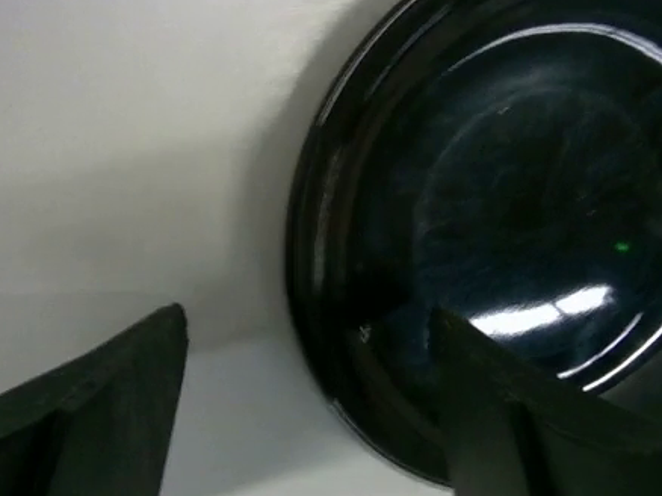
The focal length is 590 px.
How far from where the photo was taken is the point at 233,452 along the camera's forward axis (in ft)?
0.531

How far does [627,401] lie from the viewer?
16.7cm

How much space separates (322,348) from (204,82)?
69mm

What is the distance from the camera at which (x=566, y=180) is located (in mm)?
150

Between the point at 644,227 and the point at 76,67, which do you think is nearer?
the point at 76,67

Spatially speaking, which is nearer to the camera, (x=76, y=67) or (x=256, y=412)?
(x=76, y=67)

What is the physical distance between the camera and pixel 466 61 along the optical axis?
0.445 feet

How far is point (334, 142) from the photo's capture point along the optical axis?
0.135m

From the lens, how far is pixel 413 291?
0.485 feet

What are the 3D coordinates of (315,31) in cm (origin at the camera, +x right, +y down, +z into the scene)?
(-0.4, -5.0, 13.7)

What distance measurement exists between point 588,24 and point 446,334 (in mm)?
81

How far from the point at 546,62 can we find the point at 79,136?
0.109 meters

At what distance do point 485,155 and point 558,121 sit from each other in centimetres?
2.0

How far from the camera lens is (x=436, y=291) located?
0.149m

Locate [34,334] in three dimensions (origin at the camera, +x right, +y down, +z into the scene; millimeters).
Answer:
(-71, 21, 141)

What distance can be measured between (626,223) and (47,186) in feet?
0.475

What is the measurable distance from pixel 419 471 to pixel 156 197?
0.101 meters

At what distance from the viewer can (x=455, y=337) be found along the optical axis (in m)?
0.119

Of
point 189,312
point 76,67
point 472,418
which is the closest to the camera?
point 472,418

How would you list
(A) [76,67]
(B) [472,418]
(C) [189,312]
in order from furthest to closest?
(C) [189,312], (A) [76,67], (B) [472,418]

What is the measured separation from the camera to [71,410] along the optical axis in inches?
3.34

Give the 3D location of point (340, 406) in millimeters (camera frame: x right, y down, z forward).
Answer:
(2, 40, 151)
